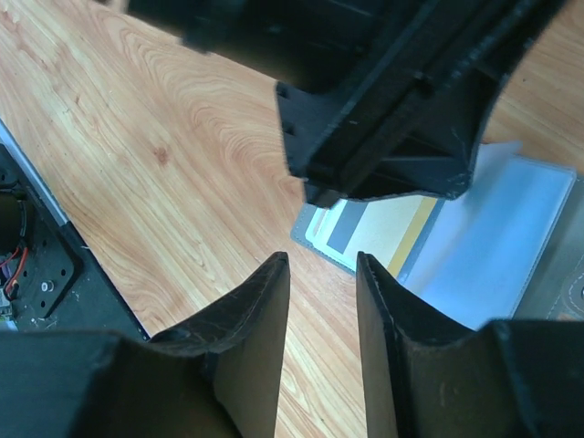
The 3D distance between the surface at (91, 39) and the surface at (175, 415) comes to 433 mm.
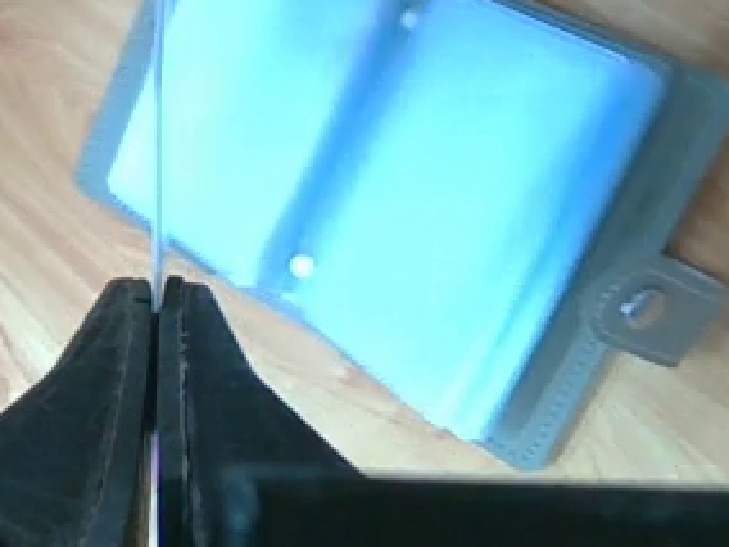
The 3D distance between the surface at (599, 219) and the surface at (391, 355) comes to 61 mm.
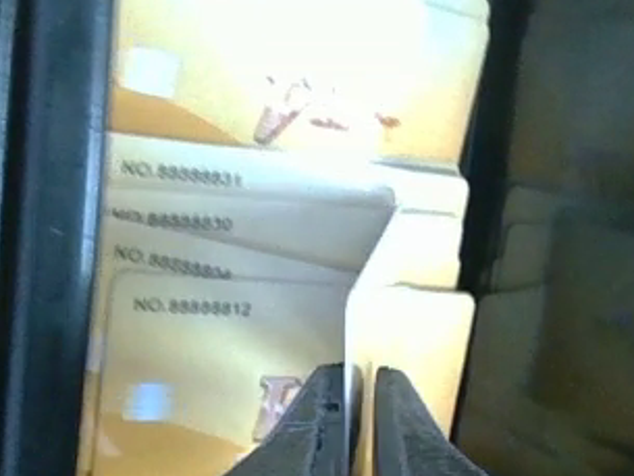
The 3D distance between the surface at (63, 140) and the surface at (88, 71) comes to 9 mm.
